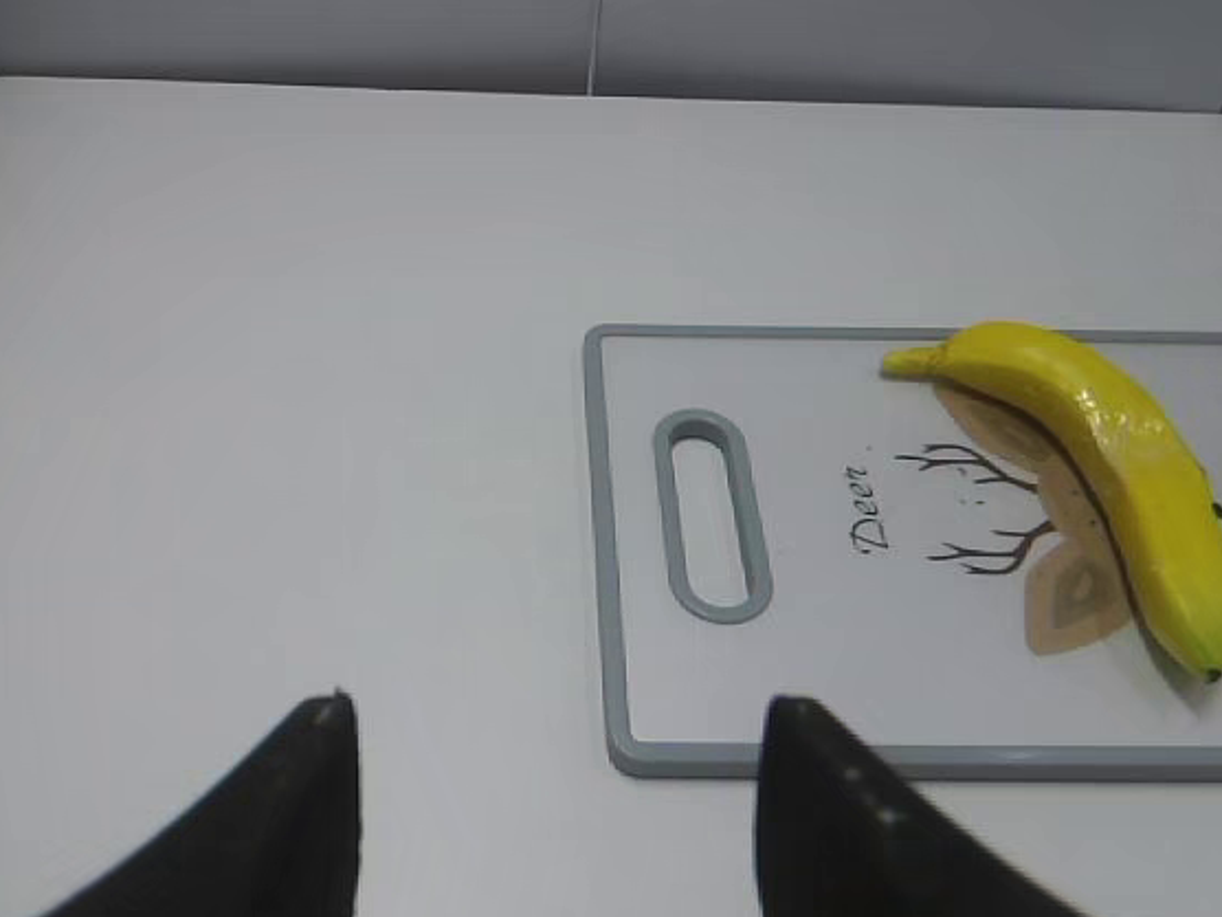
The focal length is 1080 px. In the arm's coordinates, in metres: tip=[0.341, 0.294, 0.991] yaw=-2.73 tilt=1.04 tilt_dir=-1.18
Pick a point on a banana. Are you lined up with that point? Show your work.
Banana: at (1150, 484)
Where the gripper would land if it went straight down: below the picture
Error right in the picture ≈ 0.240 m
Error up in the picture ≈ 0.218 m
Picture right, in the arm's axes = (cos(yaw), sin(yaw)) = (cos(-2.73), sin(-2.73)) = (-0.916, -0.400)
Picture up, in the arm's axes = (-sin(yaw), cos(yaw)) = (0.400, -0.916)
Move = error right · picture right + error up · picture up = 0.240 · (-0.916, -0.400) + 0.218 · (0.400, -0.916) = (-0.133, -0.296) m
Target = tip + move = (0.341, 0.294) + (-0.133, -0.296) = (0.208, -0.002) m
Distance to move = √((-0.133)² + (-0.296)²) = 0.325 m
Lined up (within 0.02 m)? 0.325 ≥ 0.02, so no
